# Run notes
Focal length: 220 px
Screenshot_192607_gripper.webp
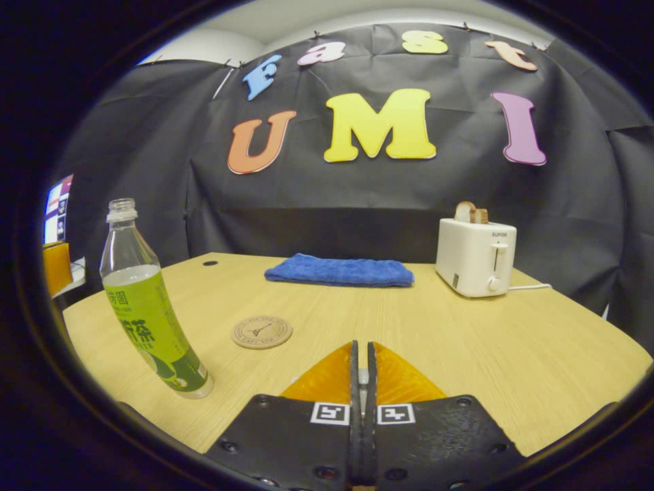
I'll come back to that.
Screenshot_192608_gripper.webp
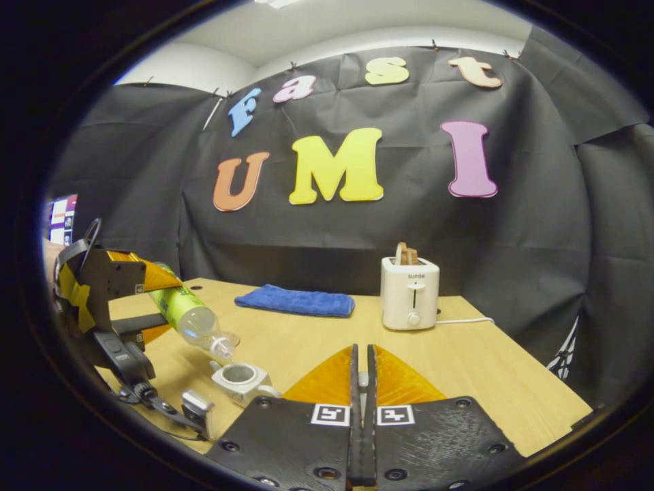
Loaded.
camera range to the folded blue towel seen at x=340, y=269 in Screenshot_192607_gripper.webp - 54.2 cm
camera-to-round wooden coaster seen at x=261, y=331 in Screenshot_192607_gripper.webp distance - 28.5 cm
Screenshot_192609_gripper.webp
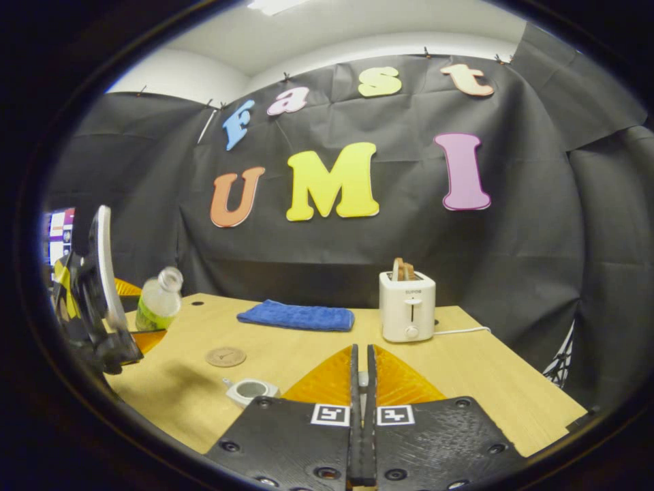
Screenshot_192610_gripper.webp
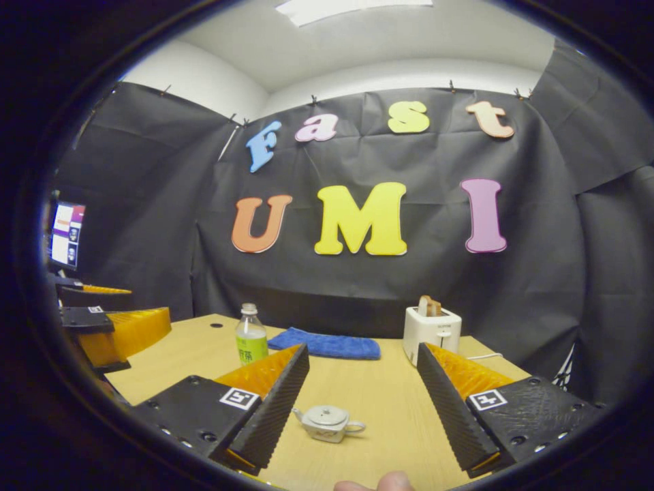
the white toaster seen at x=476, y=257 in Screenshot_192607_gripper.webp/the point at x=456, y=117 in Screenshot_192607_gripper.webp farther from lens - the point at x=456, y=117 in Screenshot_192607_gripper.webp
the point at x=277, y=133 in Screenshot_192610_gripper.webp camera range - 112.1 cm
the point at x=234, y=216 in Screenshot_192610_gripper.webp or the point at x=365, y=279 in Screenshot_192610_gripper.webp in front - the point at x=365, y=279 in Screenshot_192610_gripper.webp
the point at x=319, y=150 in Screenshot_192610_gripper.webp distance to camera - 96.4 cm
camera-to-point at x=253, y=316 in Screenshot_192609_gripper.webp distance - 63.5 cm
